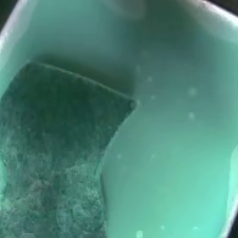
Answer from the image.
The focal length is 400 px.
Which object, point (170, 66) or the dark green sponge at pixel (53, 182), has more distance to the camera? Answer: Point (170, 66).
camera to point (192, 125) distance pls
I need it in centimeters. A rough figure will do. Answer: 24 cm.
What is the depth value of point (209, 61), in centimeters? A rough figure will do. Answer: 25 cm.
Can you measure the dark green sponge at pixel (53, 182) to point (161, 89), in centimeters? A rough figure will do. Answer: 9 cm.
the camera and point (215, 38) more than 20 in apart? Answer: No.
